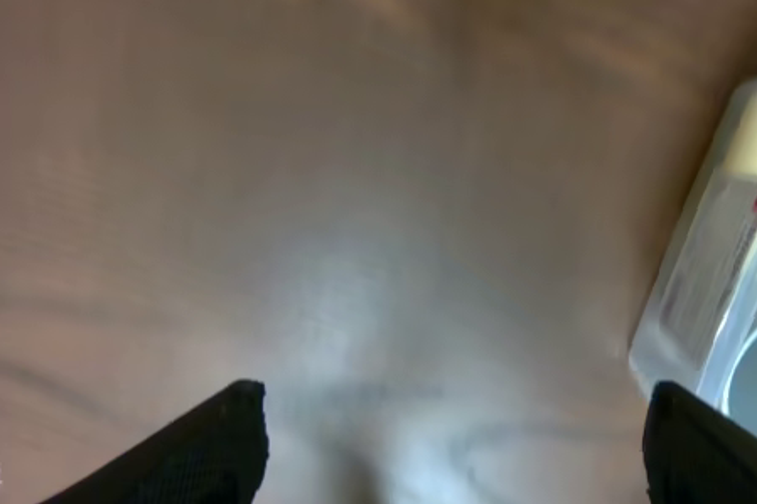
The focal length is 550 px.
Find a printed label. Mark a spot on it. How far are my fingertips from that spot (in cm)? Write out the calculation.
Where the fingertips would meet: pixel (442, 410), depth ~ 9.5 cm
Printed label: pixel (734, 206), depth ~ 22.8 cm
Ahead = object depth - fingertip depth = 22.8 - 9.5 = 13.3 cm
Right of the fingertips ~ 12.1 cm
Down from the fingertips ~ -3.8 cm
Straight-line distance = sqrt(ahead**2 + right**2 + down**2) = sqrt(13.3**2 + 12.1**2 + (-3.8)**2) = 18.4 cm
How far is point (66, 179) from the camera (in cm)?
27.6
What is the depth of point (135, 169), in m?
0.276
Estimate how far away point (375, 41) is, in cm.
26.7
